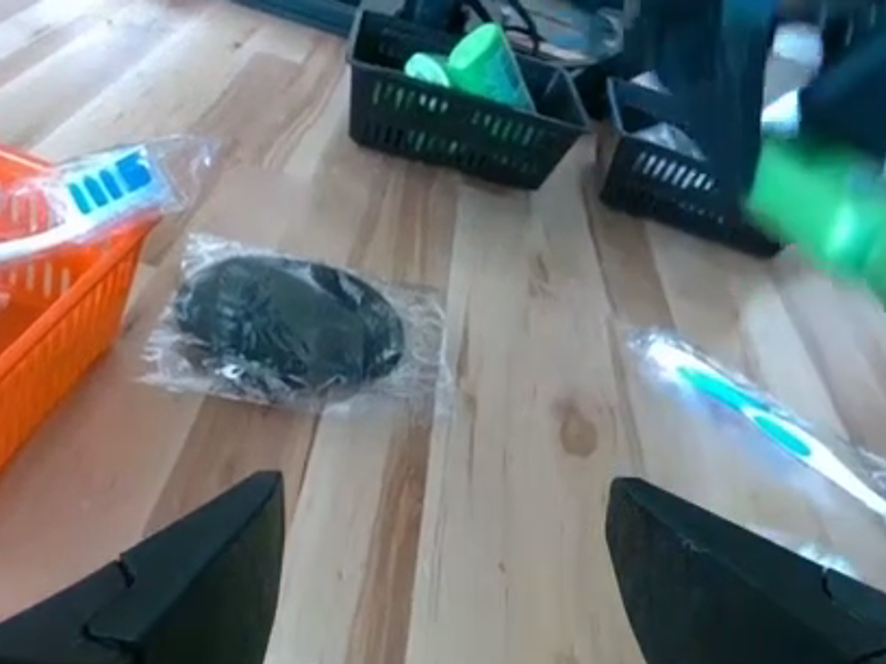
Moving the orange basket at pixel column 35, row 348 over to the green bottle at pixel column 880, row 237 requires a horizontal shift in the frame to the right.
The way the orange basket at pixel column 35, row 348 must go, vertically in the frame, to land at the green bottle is up.
